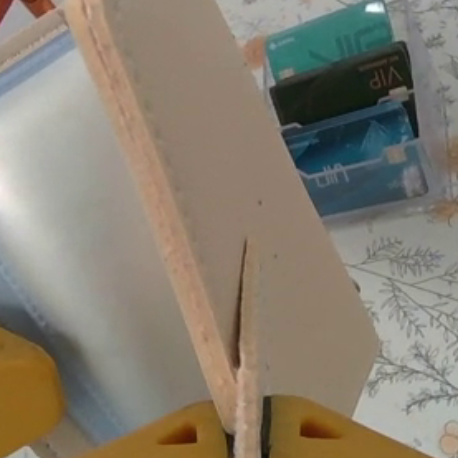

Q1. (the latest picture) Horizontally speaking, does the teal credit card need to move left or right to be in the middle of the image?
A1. Left

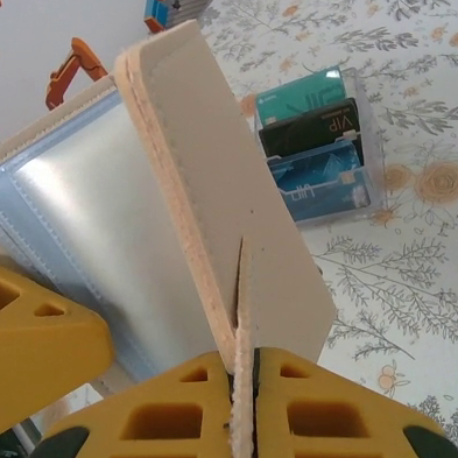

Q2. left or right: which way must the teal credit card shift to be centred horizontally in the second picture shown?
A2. Left

